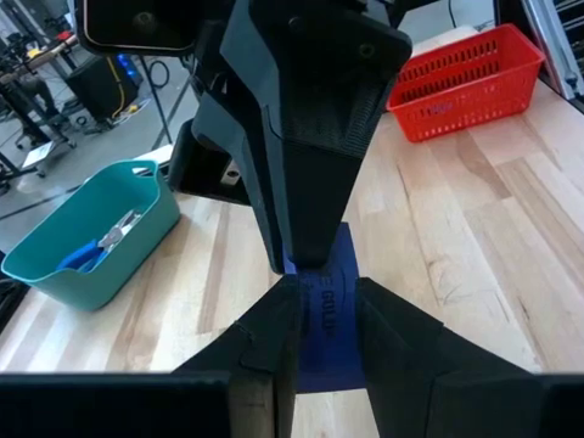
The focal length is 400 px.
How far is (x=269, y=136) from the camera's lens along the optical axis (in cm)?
12.0

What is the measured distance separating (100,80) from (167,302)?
3.847m

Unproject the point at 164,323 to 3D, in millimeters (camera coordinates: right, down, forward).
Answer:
(-130, 107, 401)

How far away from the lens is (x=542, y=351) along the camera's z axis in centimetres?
24.6

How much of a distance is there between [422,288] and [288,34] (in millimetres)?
247

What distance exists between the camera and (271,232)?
0.401 feet

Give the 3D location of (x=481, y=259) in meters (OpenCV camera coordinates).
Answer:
(0.150, 0.032, 0.310)

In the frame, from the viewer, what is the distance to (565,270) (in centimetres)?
27.7

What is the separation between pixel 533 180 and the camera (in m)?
0.348

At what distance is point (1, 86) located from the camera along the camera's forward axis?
3420mm

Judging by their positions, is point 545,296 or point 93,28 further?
point 545,296

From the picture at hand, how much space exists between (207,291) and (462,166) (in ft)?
0.956

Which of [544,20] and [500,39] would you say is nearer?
[544,20]

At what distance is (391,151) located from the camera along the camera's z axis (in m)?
0.462

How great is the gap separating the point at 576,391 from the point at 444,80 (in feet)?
1.738

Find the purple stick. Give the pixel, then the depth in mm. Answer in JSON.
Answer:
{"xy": [326, 335], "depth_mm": 102}

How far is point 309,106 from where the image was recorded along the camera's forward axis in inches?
4.68

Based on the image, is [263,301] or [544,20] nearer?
[263,301]
